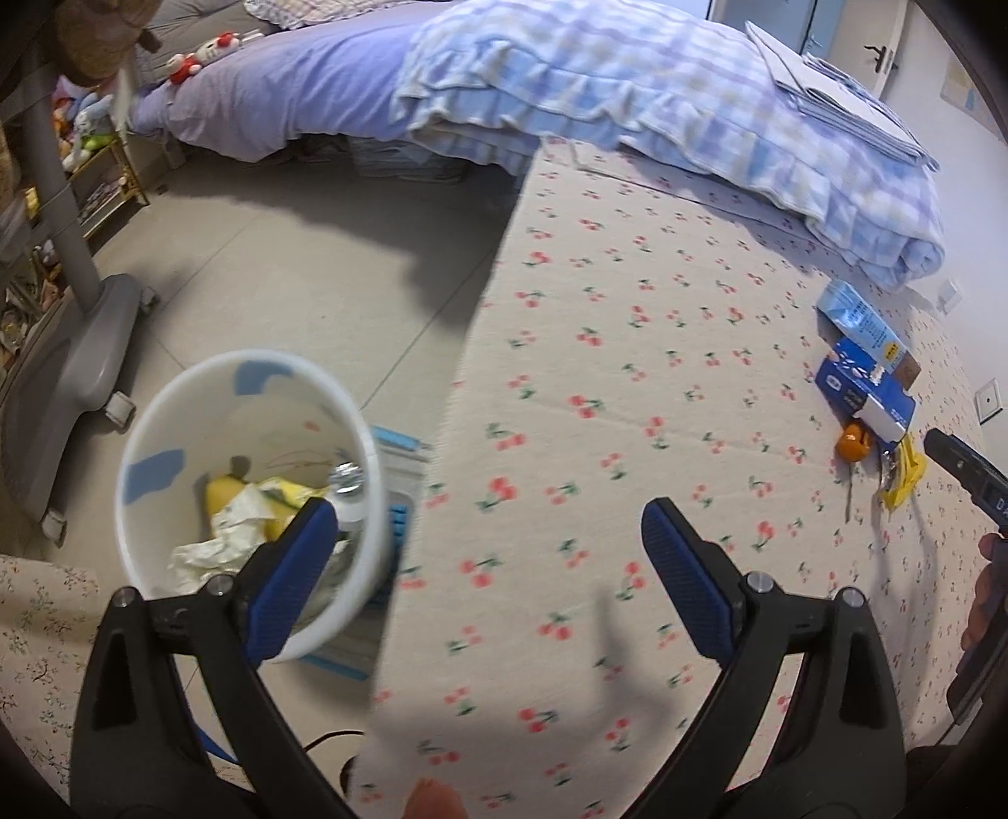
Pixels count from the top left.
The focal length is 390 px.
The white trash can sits 0.258 m from the camera.
